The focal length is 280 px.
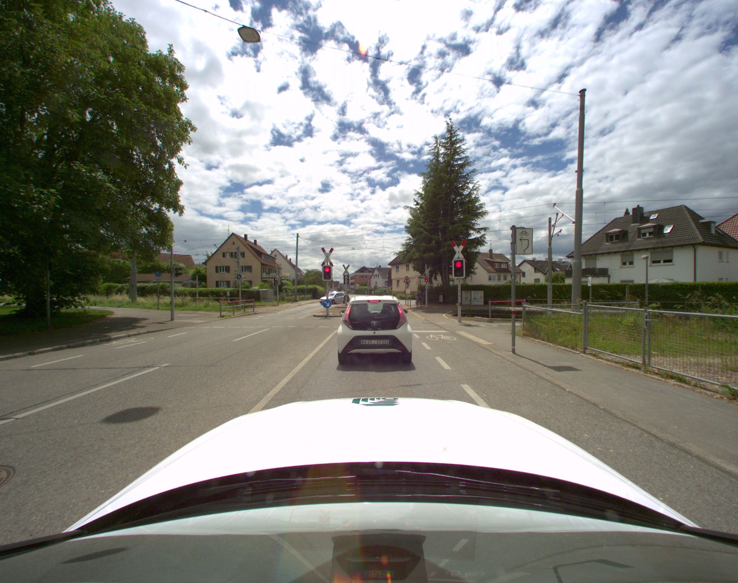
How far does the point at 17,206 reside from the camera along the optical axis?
7.98 m

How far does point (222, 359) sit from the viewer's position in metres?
6.58

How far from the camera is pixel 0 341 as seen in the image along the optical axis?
8.98 m

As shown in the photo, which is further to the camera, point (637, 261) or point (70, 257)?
point (637, 261)

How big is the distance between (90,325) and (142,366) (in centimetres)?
1041

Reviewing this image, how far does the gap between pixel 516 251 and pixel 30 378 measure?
1032 cm

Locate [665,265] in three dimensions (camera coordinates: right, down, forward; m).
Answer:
(30.62, -2.71, 28.86)

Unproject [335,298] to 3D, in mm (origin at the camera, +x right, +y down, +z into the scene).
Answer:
(-4042, 853, 34865)

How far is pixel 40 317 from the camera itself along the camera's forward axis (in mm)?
13295

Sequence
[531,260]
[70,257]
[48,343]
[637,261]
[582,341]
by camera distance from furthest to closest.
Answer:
[531,260] → [637,261] → [70,257] → [48,343] → [582,341]

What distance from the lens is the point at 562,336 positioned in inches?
297

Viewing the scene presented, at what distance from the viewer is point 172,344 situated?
28.5ft

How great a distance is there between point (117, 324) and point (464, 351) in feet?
51.3

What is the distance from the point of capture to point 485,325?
41.5ft

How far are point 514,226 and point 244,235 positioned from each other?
6210cm

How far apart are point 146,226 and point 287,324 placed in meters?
11.6

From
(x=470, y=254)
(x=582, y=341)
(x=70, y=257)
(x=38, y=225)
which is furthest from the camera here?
(x=470, y=254)

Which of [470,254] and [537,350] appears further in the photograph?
[470,254]

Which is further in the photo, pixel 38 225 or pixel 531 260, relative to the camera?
pixel 531 260

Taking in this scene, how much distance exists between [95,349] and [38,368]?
209 cm

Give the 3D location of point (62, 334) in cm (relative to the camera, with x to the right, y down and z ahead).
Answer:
(-1126, 154, 1050)

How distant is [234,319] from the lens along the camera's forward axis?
55.3 ft

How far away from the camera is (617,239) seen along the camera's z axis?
33.5 metres
